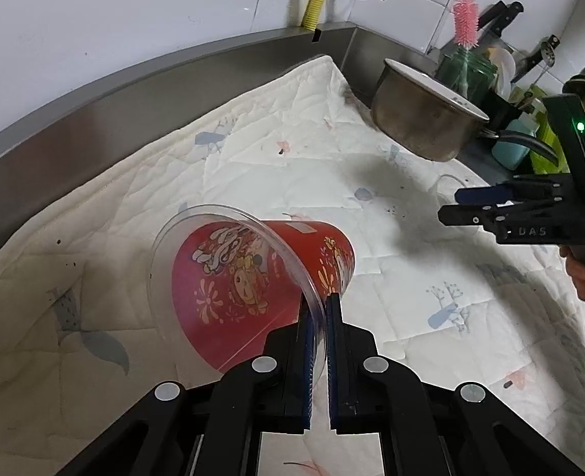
Q: What depth does the camera see the spot at column 529, row 170 at? Round it.
A: 50 centimeters
Q: Compared with the spot at column 320, row 434, is the spot at column 504, row 344 farther from the camera? Answer yes or no.
A: yes
Q: Which sits in front relative to the camera, the spot at column 201, row 279 or the spot at column 555, row 328?
A: the spot at column 201, row 279
Q: Would you say the spot at column 96, row 234 lies more than 8.4 centimeters from where the camera is? Answer yes or no.
A: yes
Q: Let me know the depth of the spot at column 273, row 446. Round it.
A: 15 centimeters
